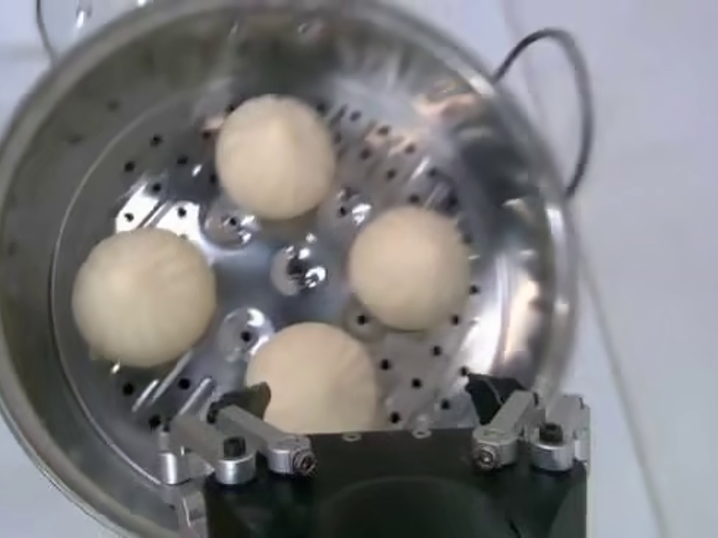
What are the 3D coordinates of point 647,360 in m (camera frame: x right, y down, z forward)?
(0.295, 0.094, 0.497)

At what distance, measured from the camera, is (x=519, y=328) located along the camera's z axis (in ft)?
0.95

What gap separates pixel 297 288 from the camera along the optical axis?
1.001 feet

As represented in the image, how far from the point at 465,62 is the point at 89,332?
25.9 cm

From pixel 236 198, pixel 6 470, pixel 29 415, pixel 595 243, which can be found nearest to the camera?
pixel 29 415

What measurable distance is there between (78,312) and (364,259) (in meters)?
0.16

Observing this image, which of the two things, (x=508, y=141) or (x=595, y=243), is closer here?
(x=508, y=141)

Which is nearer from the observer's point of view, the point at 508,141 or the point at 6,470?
the point at 508,141

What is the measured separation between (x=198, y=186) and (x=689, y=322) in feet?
1.71

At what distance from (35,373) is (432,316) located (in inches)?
8.22

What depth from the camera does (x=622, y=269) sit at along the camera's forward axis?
0.52m

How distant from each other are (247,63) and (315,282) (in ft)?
0.50

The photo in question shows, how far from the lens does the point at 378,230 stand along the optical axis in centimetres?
28.7

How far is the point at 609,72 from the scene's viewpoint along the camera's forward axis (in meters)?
0.59

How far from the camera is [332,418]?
0.24m

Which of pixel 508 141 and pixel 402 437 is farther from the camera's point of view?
pixel 508 141

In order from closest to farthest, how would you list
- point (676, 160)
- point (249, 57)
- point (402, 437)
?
point (402, 437)
point (249, 57)
point (676, 160)

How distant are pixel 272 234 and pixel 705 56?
644 mm

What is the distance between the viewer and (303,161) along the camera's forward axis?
27.5cm

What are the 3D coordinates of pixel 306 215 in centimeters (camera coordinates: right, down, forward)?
(-3.5, -3.5, 31.9)

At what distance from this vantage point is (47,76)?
0.760 ft

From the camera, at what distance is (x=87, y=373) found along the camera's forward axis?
0.860 feet

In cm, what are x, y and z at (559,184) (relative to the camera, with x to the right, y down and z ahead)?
(11.6, -4.9, 28.3)
